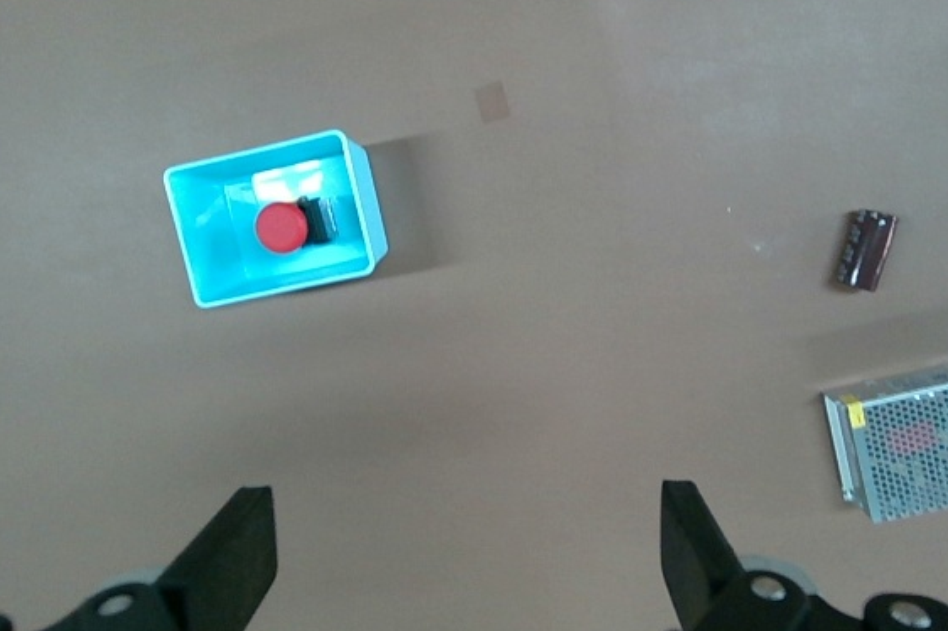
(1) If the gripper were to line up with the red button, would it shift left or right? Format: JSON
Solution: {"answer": "left"}
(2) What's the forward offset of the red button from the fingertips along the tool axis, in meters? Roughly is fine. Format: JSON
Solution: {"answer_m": 0.32}
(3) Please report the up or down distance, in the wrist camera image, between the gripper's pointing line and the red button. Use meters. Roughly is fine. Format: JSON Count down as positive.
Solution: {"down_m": -0.06}
